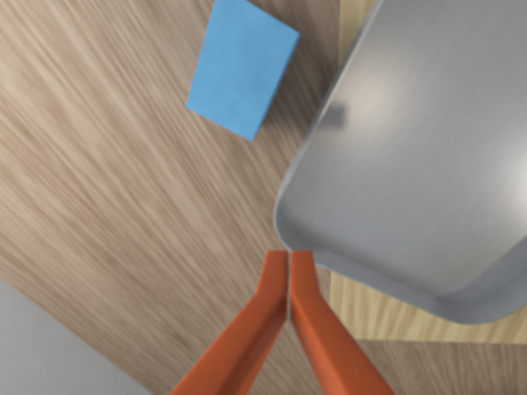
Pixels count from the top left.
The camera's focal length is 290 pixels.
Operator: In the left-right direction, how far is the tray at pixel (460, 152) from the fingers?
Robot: 128 millimeters right
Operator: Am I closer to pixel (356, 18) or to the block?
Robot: the block
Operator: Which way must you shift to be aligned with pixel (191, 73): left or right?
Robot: left
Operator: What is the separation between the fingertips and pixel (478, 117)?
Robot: 188 millimeters
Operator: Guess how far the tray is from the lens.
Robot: 225 millimeters
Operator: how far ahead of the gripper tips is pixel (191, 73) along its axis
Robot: 142 millimeters
